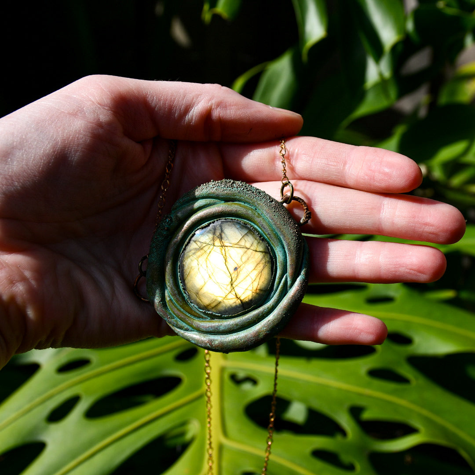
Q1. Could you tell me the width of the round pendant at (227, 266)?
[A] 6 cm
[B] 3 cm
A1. A

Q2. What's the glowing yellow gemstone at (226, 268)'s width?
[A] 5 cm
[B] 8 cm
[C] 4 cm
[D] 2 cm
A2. C

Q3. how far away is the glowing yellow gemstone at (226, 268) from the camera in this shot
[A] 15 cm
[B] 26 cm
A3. B

